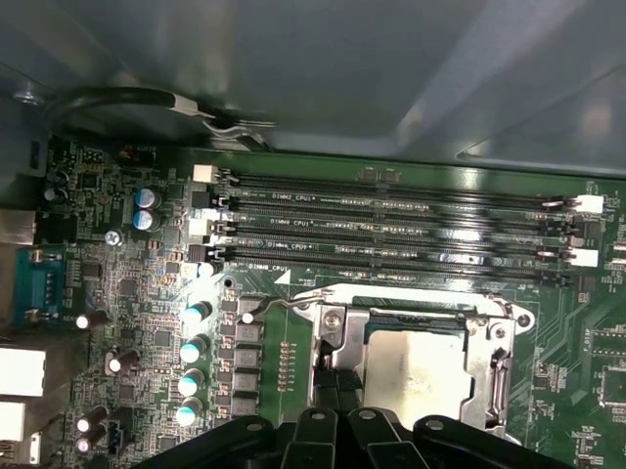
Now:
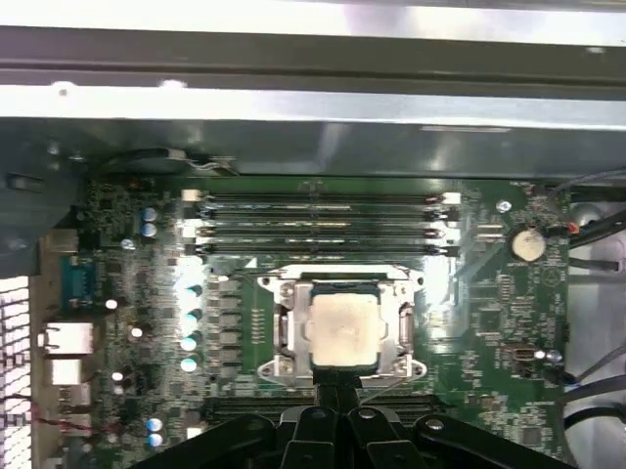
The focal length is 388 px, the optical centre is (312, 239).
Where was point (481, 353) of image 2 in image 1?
[604, 431]
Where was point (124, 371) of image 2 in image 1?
[95, 416]
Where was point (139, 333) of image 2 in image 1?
[117, 367]
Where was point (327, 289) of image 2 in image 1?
[389, 323]
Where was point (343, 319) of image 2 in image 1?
[411, 368]
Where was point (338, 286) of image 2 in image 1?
[406, 320]
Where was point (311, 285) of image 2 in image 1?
[367, 316]
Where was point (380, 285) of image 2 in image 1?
[467, 324]
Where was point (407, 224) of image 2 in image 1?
[513, 237]
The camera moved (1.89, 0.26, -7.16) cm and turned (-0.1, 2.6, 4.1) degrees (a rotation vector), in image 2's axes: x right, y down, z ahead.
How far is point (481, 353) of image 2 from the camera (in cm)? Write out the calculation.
Same point in image 1: (604, 431)
Lens distortion: small
Without the rotation = (604, 431) rotated by (0.1, -2.6, -4.1) degrees = (589, 404)
Disparity in x = 589 − 481 = 108 px
Pixels from centre = 589 − 312 = 277 px
Depth = (focal length × move right − pixels from centre × move ahead) / disparity = (388 × 1.89 − 277 × (-7.16)) / 108 = (733.32 − (-1983.32)) / 108 = 2716.64 / 108 = 25.2 cm
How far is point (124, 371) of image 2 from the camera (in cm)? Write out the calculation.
Same point in image 1: (95, 416)
Lens distortion: small
Without the rotation = (95, 416) rotated by (0.1, -2.6, -4.1) degrees = (85, 436)
Disparity in y = 436 − 371 = 65 px
Pixels from centre = 436 − 239 = 197 px
Depth = (focal length × move down − pixels from centre × move ahead) / disparity = (388 × 0.26 − 197 × (-7.16)) / 65 = (100.88 − (-1410.52)) / 65 = 1511.4 / 65 = 23.3 cm
